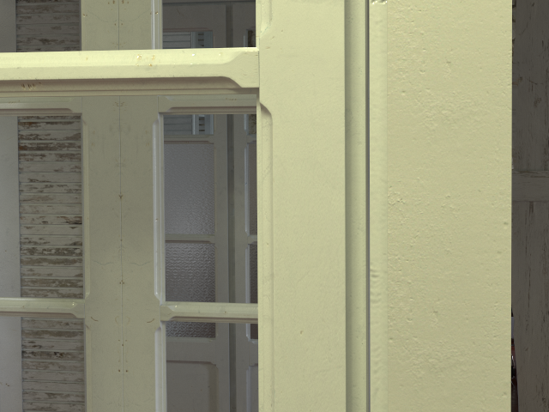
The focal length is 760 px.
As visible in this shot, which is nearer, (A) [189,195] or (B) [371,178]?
(B) [371,178]

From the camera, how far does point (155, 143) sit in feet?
5.20

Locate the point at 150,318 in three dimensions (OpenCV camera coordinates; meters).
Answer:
(-0.26, 0.23, 1.62)

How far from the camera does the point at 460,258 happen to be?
2.06 ft

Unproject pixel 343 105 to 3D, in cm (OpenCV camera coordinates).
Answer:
(6, -9, 67)

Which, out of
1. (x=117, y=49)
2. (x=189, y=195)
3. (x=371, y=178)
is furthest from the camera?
(x=189, y=195)

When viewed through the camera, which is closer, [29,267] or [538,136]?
[538,136]

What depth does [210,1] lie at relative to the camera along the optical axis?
9.98 ft

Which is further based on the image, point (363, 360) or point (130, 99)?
point (130, 99)

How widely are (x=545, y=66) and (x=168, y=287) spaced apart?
1.76 m

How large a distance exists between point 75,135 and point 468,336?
2768 millimetres

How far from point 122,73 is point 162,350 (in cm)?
104

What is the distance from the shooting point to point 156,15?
61.4 inches

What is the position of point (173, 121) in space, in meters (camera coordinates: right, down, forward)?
(-0.42, -0.35, 3.13)

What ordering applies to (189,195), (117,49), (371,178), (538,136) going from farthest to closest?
(189,195) → (538,136) → (117,49) → (371,178)

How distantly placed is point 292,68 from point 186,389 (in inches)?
108

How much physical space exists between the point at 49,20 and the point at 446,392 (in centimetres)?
289

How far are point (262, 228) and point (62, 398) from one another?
287cm

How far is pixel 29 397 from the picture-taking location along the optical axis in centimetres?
333

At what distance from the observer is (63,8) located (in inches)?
124

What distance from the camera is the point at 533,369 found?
119 inches

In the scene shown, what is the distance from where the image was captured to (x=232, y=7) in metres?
3.03

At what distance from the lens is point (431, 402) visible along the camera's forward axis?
2.11 ft
